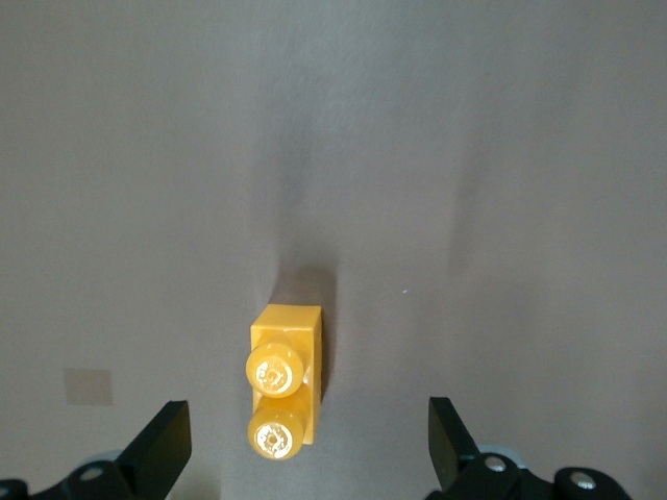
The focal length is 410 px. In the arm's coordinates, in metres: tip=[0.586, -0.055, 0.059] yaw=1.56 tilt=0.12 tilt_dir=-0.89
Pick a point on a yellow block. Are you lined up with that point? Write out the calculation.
Yellow block: pixel (283, 367)
Where the gripper would land: (324, 362)
Offset right in the image ≈ -0.014 m
Offset up in the image ≈ 0.011 m
Image right, in the arm's axes = (cos(yaw), sin(yaw)) = (cos(1.56), sin(1.56)) = (0.011, 1.000)
Image up, in the arm's axes = (-sin(yaw), cos(yaw)) = (-1.000, 0.011)
Move = offset right · image right + offset up · image up = -0.014 · (0.011, 1.000) + 0.011 · (-1.000, 0.011) = (-0.011, -0.014) m
Target = tip + move = (0.586, -0.055) + (-0.011, -0.014) = (0.575, -0.069) m
Distance to move = √((-0.011)² + (-0.014)²) = 0.018 m
Lined up (within 0.02 m)? 0.018 < 0.02, so yes
